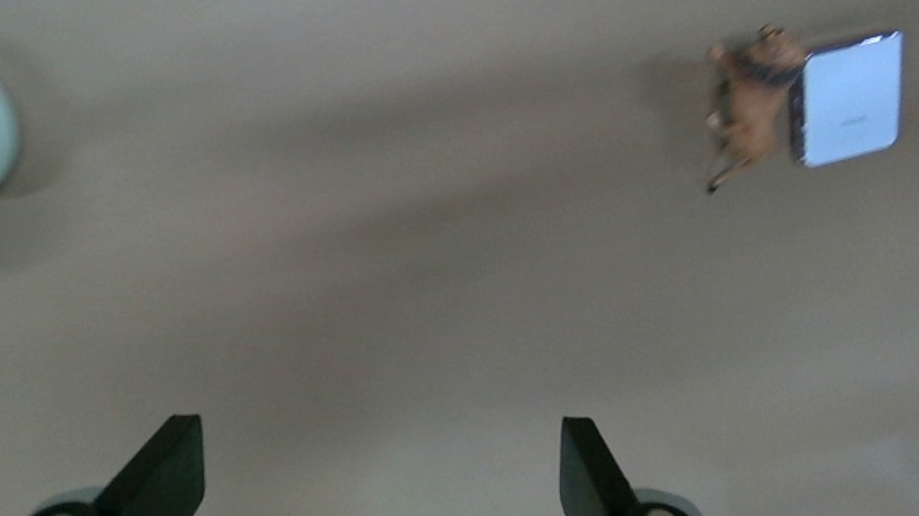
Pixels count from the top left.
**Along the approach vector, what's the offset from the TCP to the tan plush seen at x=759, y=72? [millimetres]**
Approximately 290 mm

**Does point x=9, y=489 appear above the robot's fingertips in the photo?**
No

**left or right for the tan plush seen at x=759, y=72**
Right

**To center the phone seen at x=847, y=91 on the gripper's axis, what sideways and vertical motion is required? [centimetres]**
Right by 31.9 cm / up by 11.7 cm

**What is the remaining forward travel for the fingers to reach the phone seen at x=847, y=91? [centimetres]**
Approximately 28.6 cm

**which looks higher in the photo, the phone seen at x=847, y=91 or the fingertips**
The phone seen at x=847, y=91

